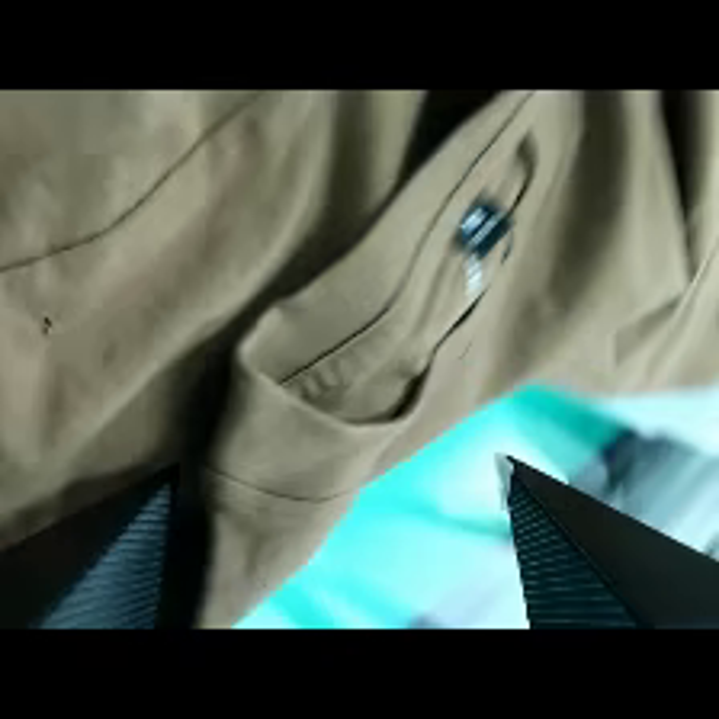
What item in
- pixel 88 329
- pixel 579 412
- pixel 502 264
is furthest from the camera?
pixel 579 412

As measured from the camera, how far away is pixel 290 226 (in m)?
0.193

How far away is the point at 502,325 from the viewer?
0.294 m

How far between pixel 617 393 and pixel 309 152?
265 mm

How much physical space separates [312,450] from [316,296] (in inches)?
1.62

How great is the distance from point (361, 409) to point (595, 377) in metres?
0.185

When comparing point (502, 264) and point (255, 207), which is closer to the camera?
point (255, 207)

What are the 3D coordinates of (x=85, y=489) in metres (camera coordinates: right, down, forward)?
(-0.058, 0.027, 0.178)

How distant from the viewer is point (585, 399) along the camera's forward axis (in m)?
0.376

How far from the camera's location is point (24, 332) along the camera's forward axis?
156 millimetres

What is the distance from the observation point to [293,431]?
201mm

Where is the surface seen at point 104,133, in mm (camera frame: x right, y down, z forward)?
(-46, -48, 154)

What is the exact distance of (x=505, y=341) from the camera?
29.7 centimetres

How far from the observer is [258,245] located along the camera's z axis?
0.187m

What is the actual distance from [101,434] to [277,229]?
65 millimetres

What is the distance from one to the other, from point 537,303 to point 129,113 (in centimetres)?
18.6

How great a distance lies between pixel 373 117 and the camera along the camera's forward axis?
19.9 cm

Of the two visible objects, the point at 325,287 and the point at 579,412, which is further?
the point at 579,412

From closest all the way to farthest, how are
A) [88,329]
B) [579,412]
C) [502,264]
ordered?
[88,329] < [502,264] < [579,412]

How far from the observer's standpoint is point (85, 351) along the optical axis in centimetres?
16.6

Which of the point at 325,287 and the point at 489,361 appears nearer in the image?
the point at 325,287

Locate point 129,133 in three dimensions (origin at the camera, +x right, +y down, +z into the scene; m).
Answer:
(-0.042, -0.049, 0.157)

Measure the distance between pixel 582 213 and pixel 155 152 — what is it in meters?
0.181
